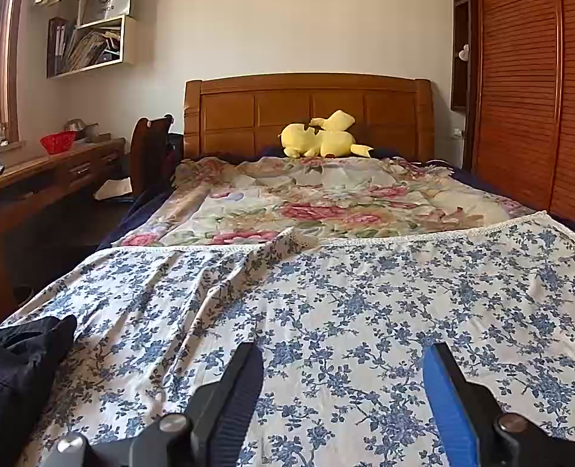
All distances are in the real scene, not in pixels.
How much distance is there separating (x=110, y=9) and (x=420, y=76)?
1.926m

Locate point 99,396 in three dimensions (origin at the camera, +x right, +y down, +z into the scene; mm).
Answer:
(-273, 218, 431)

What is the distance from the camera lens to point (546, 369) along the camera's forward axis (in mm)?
413

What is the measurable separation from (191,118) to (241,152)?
0.368 m

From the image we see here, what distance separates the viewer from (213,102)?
2006 millimetres

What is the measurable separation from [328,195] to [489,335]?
1016mm

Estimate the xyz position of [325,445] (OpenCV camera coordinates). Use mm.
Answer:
(34, 231, 353)

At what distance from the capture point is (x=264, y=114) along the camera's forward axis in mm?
2013

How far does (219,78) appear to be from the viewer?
6.548 feet

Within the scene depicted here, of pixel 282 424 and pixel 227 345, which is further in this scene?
pixel 227 345

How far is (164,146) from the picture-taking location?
1.709 metres

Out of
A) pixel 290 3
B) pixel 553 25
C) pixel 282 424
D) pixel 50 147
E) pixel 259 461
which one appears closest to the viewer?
pixel 259 461

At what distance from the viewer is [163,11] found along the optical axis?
1874mm

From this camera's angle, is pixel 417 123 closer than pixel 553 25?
No

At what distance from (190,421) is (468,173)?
72.85 inches

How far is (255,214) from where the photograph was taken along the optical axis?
4.087ft

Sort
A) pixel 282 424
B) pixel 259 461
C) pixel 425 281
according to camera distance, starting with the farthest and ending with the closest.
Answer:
pixel 425 281 → pixel 282 424 → pixel 259 461

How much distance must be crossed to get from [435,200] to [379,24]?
51.31 inches

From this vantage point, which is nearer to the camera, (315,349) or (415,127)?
(315,349)

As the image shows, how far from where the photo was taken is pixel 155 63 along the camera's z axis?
78.10 inches

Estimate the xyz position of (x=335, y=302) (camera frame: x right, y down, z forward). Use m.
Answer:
(0.088, 0.128, 0.676)

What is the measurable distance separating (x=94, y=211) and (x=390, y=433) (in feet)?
5.356

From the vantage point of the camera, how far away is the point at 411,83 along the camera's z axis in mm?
2008
